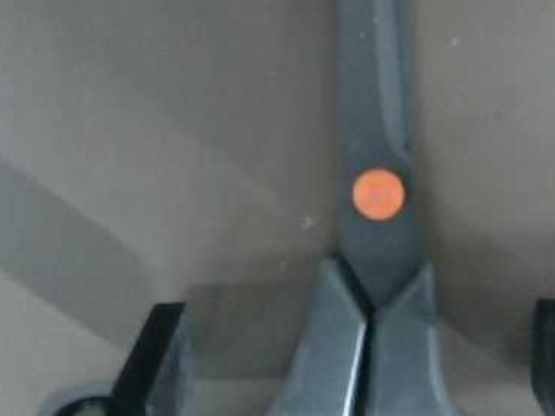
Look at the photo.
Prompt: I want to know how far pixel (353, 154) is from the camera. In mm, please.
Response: It's 136 mm away.

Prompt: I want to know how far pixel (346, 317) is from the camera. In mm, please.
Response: It's 140 mm away.

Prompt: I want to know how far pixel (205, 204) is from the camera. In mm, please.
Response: It's 144 mm away.

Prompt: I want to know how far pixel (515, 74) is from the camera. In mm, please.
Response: It's 133 mm away.

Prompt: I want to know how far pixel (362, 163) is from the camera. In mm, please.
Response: It's 136 mm away.

